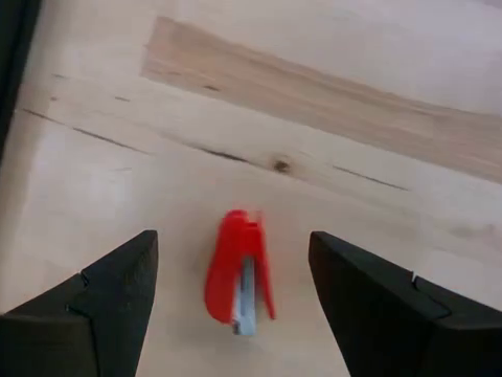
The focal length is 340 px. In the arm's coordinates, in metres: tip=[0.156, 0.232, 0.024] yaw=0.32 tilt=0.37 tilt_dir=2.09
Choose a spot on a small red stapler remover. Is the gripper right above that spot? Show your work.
Small red stapler remover: pixel (240, 285)
Where the gripper would land: (231, 243)
Error right in the image ≈ 0.004 m
Error up in the image ≈ -0.017 m
Image right, in the arm's axes = (cos(yaw), sin(yaw)) = (cos(0.32), sin(0.32)) = (0.949, 0.315)
Image up, in the arm's axes = (-sin(yaw), cos(yaw)) = (-0.315, 0.949)
Move = error right × image right + error up × image up = 0.004 × (0.949, 0.315) + (-0.017) × (-0.315, 0.949) = (0.009, -0.015) m
Goal = tip + move = (0.156, 0.232) + (0.009, -0.015) = (0.165, 0.217) m
Distance to move = √(0.009² + (-0.015)²) = 0.017 m
Lined up (within 0.02 m)? 0.017 < 0.02, so yes
